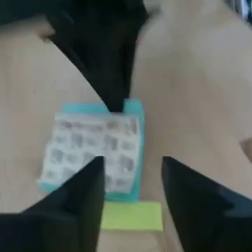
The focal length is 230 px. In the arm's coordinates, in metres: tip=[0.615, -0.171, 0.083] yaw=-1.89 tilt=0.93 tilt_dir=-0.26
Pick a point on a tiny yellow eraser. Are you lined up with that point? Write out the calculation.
Tiny yellow eraser: at (132, 215)
Where the gripper would land if lowered straight down: (134, 204)
Error right in the image: about -0.002 m
Error up in the image: about -0.007 m
Image right, in the arm's axes = (cos(yaw), sin(yaw)) = (cos(-1.89), sin(-1.89)) = (-0.314, -0.949)
Image up, in the arm's axes = (-sin(yaw), cos(yaw)) = (0.949, -0.314)
Move = error right * image right + error up * image up = -0.002 * (-0.314, -0.949) + (-0.007) * (0.949, -0.314) = (-0.006, 0.004) m
Target = tip + move = (0.615, -0.171) + (-0.006, 0.004) = (0.609, -0.167) m
Length of the move = sqrt((-0.006)^2 + 0.004^2) = 0.007 m
Lined up (within 0.02 m)? 0.007 < 0.02, so yes
